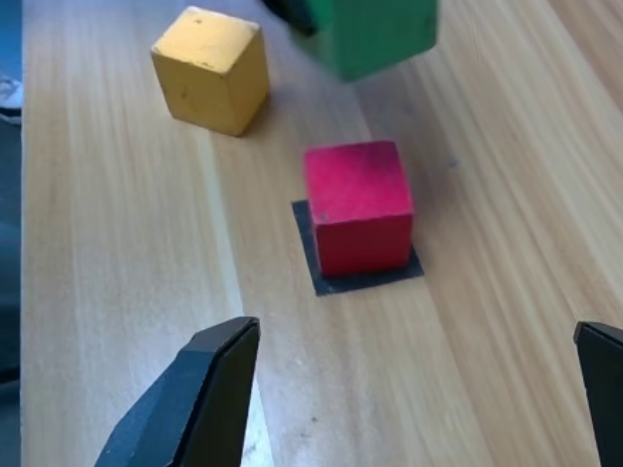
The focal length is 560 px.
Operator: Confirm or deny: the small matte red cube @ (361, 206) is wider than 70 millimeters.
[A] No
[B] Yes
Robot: A
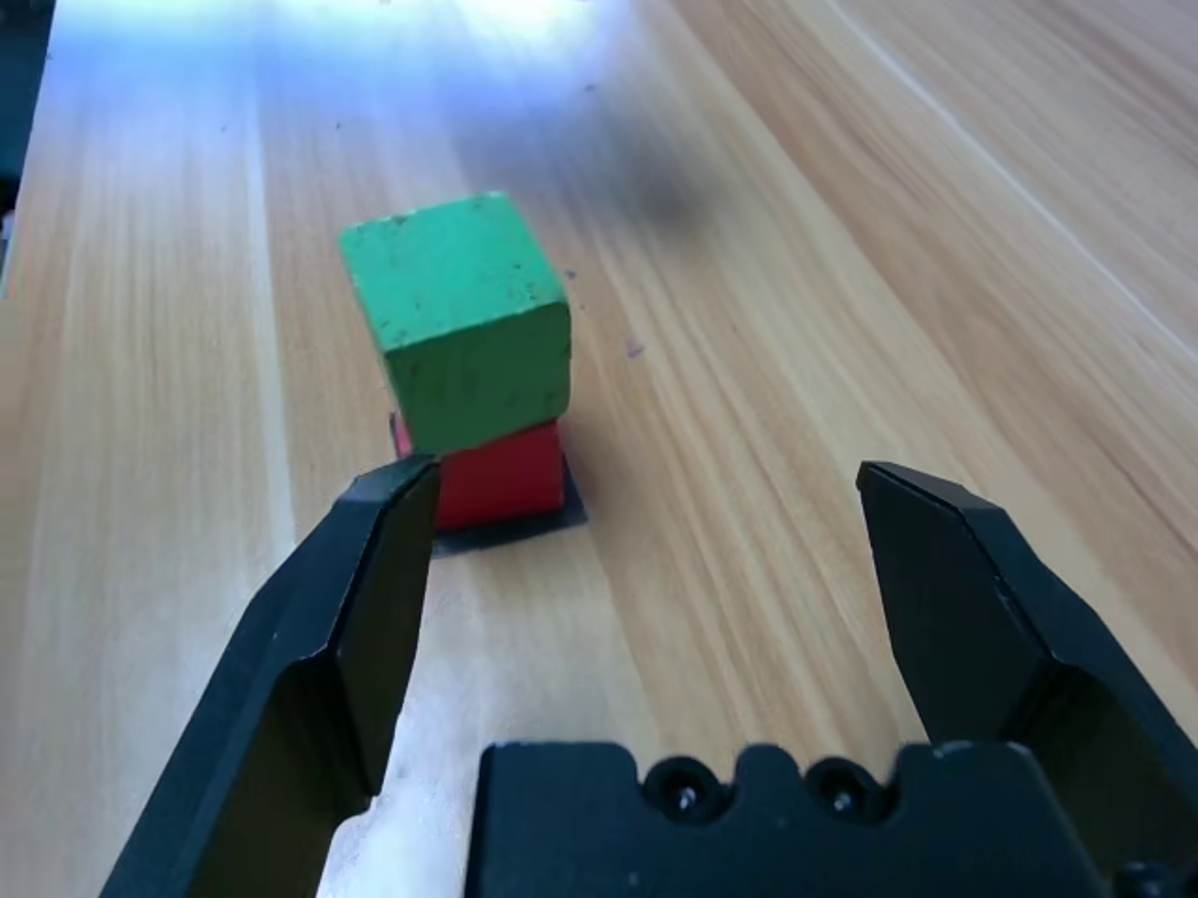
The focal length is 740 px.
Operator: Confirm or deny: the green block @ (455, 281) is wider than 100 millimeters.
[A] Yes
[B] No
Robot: B
